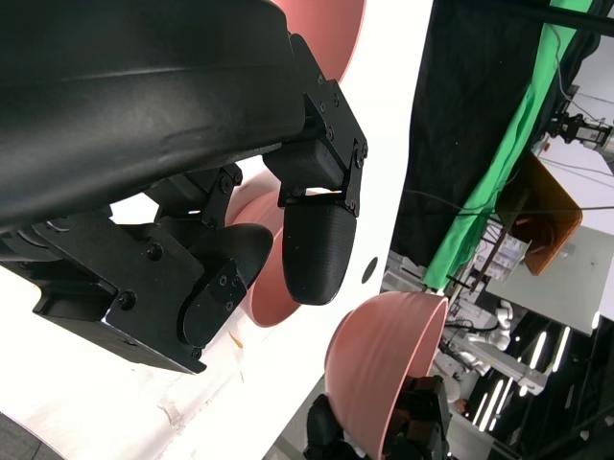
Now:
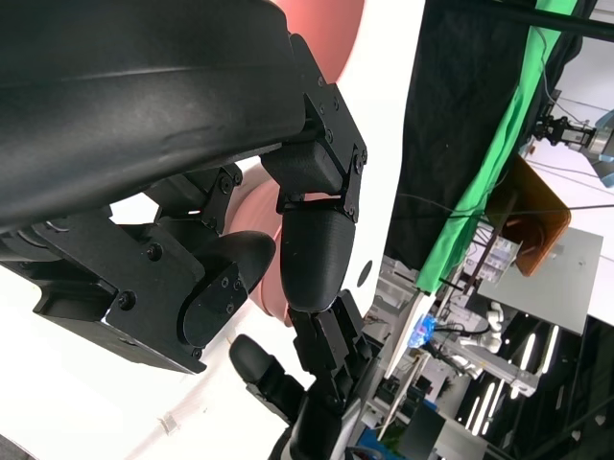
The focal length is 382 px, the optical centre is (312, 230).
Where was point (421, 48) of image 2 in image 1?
[432, 44]
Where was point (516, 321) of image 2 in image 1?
[527, 319]
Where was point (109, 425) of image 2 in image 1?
[113, 413]
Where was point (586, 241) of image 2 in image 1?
[599, 240]
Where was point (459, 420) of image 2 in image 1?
[466, 415]
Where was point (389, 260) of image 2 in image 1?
[396, 255]
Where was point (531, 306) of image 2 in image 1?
[540, 305]
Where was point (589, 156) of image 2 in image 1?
[604, 155]
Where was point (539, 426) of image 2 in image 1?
[547, 425]
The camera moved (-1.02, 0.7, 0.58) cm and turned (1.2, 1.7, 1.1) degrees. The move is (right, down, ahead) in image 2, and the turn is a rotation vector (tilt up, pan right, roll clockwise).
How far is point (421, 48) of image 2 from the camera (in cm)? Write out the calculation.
Same point in image 1: (432, 44)
Lens distortion: small
With the camera's turn undone = (432, 44) rotated by (-1.2, -1.7, -1.1) degrees = (415, 53)
Parallax in x = 415 - 421 = -6 px, too small to triangulate
Depth ≈ 78.7 cm
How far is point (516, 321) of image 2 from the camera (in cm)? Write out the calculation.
Same point in image 1: (527, 319)
Lens distortion: small
With the camera's turn undone = (527, 319) rotated by (-1.2, -1.7, -1.1) degrees = (515, 322)
Parallax in x = 515 - 516 = -1 px, too small to triangulate
Depth ≈ 438.7 cm
